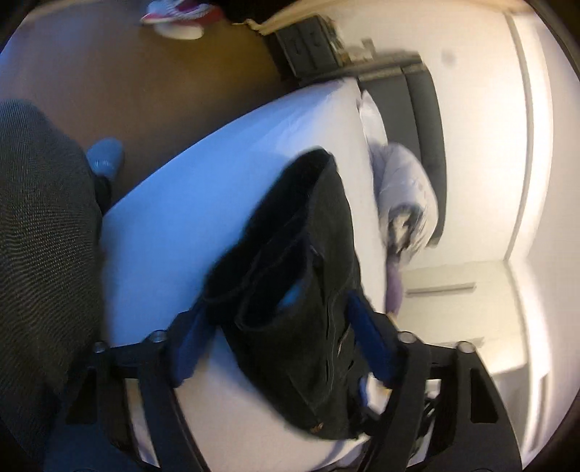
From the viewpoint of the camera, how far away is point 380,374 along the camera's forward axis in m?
0.07

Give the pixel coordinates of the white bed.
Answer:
(203,203)

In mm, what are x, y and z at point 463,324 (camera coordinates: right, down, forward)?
(2801, 1344, 2451)

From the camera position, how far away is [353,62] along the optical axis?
142.6 cm

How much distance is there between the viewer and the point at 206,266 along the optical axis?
0.13 metres

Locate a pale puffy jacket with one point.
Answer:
(405, 192)

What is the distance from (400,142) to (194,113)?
6.312ft

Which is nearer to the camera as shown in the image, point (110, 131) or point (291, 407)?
point (291, 407)

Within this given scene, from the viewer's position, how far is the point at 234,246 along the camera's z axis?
0.14 meters

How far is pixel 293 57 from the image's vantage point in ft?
4.26

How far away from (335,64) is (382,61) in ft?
1.98

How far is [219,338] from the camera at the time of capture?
113 mm

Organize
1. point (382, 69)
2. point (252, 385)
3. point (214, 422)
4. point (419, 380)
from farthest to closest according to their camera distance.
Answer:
point (382, 69) → point (252, 385) → point (214, 422) → point (419, 380)

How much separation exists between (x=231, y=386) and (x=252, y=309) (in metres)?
0.06

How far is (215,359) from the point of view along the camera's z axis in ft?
0.35

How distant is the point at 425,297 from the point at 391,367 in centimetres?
376.6

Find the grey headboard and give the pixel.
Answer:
(424, 108)

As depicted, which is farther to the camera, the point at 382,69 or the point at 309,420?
the point at 382,69

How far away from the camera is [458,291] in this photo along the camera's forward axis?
107.94 inches

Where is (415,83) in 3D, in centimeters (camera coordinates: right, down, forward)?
(121.9, -142.8, 142.3)
